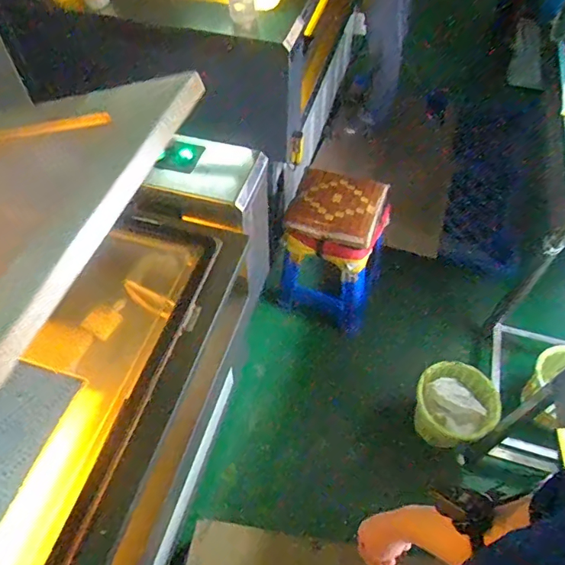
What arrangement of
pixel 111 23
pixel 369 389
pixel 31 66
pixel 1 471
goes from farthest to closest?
1. pixel 369 389
2. pixel 31 66
3. pixel 111 23
4. pixel 1 471

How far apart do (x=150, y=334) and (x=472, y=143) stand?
1279 millimetres

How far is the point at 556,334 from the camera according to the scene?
1.777 meters

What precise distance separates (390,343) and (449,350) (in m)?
0.262

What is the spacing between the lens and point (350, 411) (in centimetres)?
192.3

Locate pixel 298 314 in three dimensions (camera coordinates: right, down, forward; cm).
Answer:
(6.4, 13.0, 194.4)

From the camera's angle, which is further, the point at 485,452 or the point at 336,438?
the point at 336,438

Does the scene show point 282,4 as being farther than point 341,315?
No

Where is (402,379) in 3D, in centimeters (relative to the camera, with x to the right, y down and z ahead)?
(48.4, 38.9, 190.3)

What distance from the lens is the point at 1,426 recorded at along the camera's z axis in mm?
684

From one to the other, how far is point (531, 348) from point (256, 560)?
4.197 feet

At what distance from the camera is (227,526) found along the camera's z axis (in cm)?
137.6

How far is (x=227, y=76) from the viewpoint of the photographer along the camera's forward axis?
4.710 feet

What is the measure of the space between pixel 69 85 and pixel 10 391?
1.228 meters

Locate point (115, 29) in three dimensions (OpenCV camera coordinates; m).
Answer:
(-0.475, -0.720, 1.347)

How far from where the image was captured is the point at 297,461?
1.773 m

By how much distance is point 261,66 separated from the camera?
135.9cm

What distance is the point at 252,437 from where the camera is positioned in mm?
1651

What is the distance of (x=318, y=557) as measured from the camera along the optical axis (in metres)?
1.398

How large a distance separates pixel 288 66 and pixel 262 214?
18.69 inches

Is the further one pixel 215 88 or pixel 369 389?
pixel 369 389

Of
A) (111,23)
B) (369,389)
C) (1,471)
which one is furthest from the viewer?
(369,389)

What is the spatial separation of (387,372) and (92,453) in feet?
4.537
